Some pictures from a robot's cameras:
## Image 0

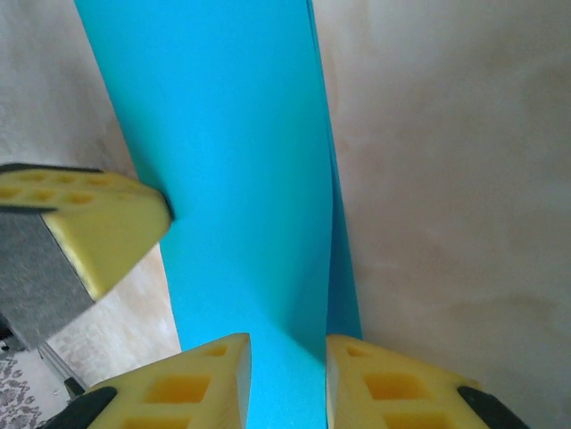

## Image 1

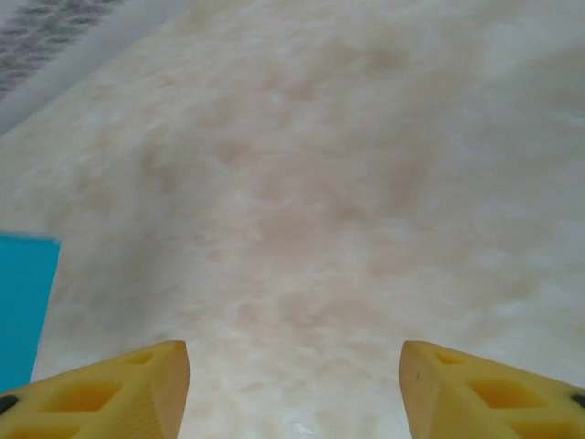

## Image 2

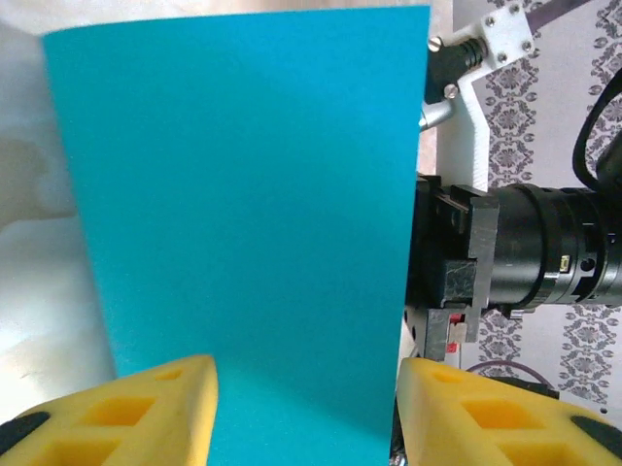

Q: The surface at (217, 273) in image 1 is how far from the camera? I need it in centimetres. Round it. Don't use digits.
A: thirty-two centimetres
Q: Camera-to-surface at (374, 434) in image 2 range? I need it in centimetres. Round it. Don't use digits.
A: ten centimetres
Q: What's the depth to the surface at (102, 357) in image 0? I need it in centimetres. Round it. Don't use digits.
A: thirty-one centimetres
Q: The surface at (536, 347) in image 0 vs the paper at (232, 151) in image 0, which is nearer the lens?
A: the surface at (536, 347) in image 0
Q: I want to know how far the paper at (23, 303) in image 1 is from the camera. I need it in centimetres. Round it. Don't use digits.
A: nineteen centimetres
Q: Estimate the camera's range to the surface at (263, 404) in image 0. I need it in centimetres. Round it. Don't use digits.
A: fourteen centimetres
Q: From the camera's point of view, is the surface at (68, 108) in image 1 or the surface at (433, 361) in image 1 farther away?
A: the surface at (68, 108) in image 1
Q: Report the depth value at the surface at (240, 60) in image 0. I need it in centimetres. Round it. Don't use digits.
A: nine centimetres
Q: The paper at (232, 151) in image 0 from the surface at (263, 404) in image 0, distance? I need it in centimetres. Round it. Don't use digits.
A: ten centimetres
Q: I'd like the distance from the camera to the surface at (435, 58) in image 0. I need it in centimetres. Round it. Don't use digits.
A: six centimetres
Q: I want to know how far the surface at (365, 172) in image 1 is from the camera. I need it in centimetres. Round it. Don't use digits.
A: twenty-seven centimetres
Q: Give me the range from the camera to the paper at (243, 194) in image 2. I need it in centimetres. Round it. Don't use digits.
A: nine centimetres
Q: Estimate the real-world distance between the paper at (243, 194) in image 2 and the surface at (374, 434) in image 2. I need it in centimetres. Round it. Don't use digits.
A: seven centimetres
